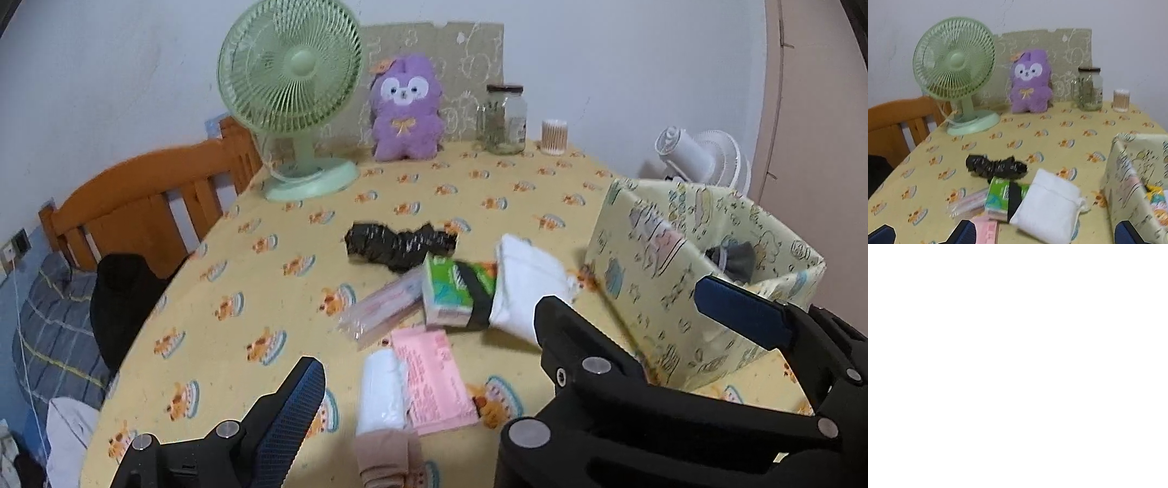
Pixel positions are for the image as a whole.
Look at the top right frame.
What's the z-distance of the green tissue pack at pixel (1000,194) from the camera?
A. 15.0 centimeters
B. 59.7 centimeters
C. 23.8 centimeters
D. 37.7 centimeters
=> C
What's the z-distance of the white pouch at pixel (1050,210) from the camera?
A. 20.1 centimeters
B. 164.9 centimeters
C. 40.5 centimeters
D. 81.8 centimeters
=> A
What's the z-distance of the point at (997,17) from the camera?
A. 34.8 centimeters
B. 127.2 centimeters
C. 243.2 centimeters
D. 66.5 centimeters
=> D
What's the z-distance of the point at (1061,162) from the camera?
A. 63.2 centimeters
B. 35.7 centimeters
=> B
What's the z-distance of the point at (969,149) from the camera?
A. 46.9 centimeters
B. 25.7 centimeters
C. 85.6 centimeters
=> A
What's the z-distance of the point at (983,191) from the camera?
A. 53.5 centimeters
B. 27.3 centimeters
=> B
